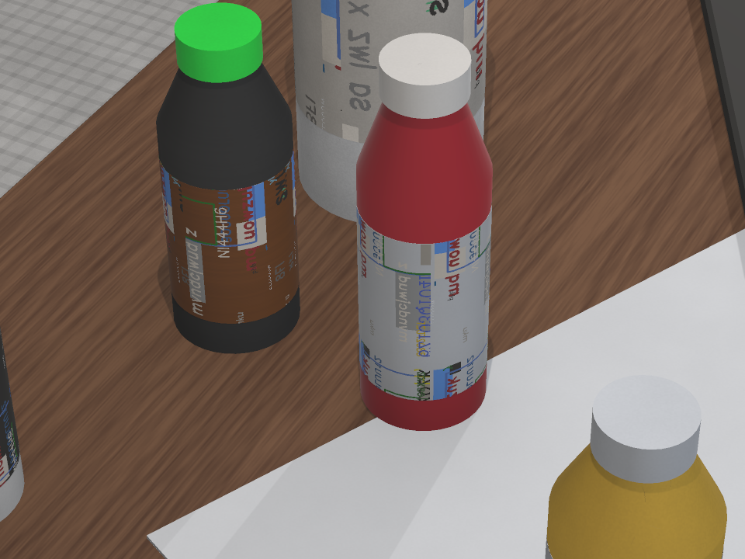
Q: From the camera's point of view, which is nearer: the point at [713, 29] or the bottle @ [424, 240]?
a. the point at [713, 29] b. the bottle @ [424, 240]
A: b.
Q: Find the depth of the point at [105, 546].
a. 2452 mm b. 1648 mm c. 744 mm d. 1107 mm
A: c.
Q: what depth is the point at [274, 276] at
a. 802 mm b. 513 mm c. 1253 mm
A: a.
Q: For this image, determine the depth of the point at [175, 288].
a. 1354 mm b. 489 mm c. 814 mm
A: c.
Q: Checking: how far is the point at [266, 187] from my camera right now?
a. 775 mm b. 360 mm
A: a.
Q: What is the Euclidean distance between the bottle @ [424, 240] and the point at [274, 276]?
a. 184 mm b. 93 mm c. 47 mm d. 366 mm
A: b.
